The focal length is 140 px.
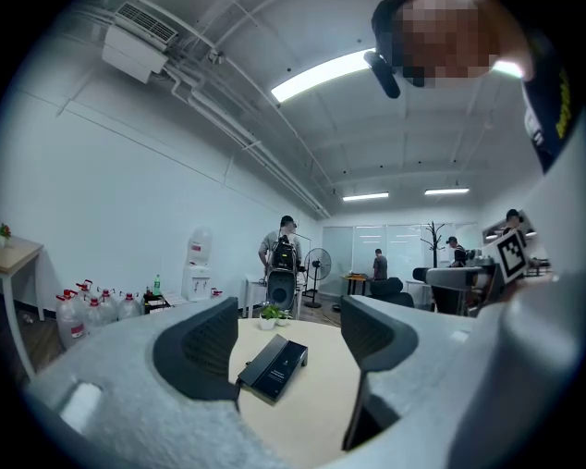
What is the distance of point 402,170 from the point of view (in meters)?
2.987

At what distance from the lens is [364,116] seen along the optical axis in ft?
6.568

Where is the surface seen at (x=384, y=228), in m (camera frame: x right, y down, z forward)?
(2.894, -0.169, 3.990)

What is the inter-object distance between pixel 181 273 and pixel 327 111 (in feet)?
11.616

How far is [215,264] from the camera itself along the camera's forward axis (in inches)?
76.23

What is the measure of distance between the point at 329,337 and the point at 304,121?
3.291m

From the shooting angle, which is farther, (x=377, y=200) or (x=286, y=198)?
(x=377, y=200)

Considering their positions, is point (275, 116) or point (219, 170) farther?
point (275, 116)

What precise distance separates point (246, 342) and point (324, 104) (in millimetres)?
3218

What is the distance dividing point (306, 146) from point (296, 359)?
8.476 feet

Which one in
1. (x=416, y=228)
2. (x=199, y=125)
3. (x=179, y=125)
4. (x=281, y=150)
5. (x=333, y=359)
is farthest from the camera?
(x=416, y=228)

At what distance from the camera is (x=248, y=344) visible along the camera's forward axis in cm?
47.4

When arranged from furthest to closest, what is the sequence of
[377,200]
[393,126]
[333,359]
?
[377,200] > [393,126] > [333,359]

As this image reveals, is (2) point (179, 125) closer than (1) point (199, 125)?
Yes

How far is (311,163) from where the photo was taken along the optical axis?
347.3 cm

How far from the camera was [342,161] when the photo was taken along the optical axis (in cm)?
339.4

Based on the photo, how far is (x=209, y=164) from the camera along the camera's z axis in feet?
5.885

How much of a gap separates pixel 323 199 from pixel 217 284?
13.991 ft

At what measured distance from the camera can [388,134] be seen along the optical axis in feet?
7.353

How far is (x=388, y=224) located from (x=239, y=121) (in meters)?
4.738

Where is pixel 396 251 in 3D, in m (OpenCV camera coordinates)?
(3.130, 0.517, 3.683)

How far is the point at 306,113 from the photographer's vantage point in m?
2.148

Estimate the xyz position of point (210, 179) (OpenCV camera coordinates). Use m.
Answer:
(-1.240, -0.816, 1.836)
